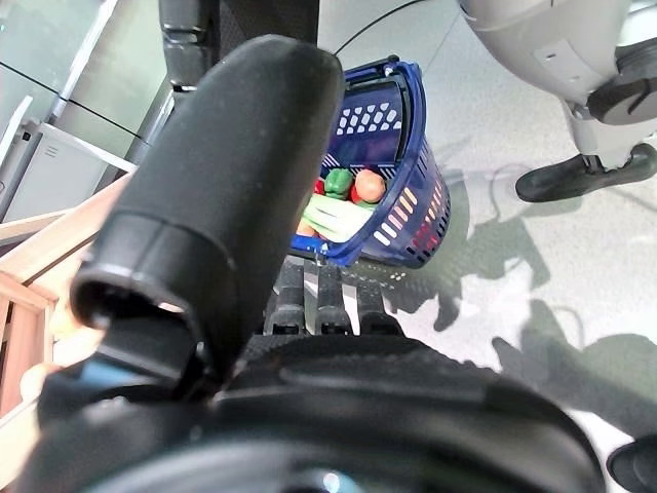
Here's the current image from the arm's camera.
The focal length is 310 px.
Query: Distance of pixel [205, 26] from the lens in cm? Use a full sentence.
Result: Along the camera's viewing axis, pixel [205, 26] is 14.6 centimetres out.
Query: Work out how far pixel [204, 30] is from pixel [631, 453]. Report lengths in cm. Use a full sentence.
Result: The vector from pixel [204, 30] to pixel [631, 453] has a length of 62.9 centimetres.
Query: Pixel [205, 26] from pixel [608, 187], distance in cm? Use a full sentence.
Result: Pixel [205, 26] and pixel [608, 187] are 63.6 centimetres apart.
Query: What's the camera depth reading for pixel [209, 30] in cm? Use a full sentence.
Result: In camera coordinates, pixel [209, 30] has a depth of 14.8 centimetres.
